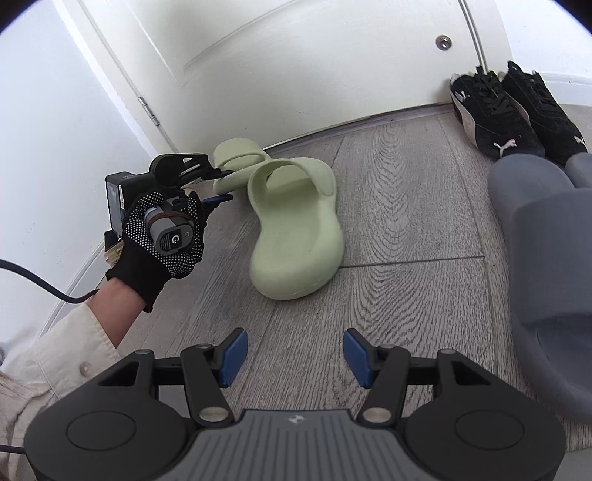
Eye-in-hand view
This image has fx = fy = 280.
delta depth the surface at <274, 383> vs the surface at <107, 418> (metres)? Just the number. 0.158
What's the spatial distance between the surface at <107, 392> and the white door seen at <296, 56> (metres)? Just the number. 0.611
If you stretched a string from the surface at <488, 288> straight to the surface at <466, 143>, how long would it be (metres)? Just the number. 0.280
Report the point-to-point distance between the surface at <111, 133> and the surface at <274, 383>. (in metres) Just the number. 0.826
